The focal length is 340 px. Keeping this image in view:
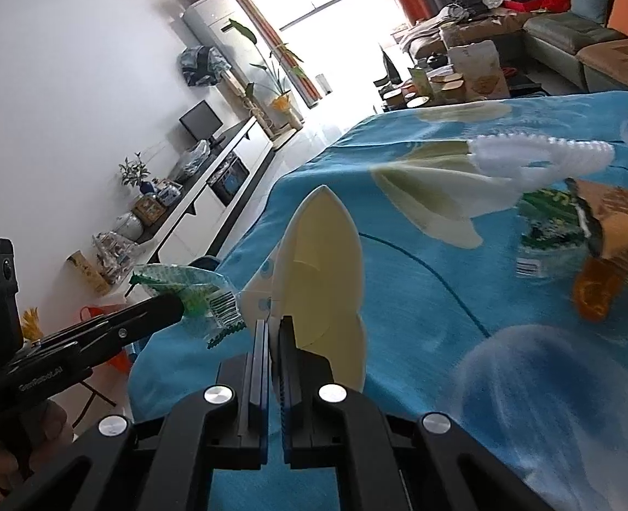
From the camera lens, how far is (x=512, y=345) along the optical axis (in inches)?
5.56

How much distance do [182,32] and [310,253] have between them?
3585 mm

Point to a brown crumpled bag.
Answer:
(622, 240)

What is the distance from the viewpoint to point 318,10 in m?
3.043

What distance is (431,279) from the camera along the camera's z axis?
0.643 feet

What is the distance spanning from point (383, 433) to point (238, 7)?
3766 mm

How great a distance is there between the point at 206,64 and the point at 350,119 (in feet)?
4.626

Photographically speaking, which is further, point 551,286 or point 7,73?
point 7,73

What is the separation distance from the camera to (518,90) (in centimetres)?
82.7

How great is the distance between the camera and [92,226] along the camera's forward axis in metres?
1.639

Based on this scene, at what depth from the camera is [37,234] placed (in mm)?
1328

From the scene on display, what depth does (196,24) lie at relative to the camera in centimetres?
262.0

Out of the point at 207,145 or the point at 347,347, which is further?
the point at 207,145

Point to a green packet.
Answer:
(547, 224)

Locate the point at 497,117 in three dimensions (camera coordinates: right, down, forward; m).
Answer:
(0.187, -0.133, 0.279)

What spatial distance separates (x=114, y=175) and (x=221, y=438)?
222.2 cm

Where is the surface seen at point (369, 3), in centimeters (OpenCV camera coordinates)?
(71.5, -272.9, 289.9)

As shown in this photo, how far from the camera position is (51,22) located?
141.1cm

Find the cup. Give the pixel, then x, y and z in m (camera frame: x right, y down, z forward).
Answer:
[322,273], at (0.003, 0.007, 0.124)

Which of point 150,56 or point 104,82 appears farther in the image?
point 150,56
